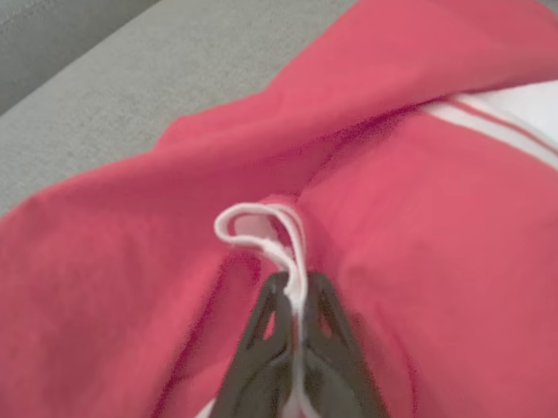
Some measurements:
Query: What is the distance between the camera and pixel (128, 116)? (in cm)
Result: 22.4 cm
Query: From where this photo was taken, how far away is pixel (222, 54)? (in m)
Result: 0.251 m
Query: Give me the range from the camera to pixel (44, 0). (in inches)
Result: 16.9 in
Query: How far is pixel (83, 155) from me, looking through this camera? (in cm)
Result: 20.9 cm
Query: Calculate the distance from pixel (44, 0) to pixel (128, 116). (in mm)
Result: 301 mm
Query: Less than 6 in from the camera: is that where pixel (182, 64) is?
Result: No
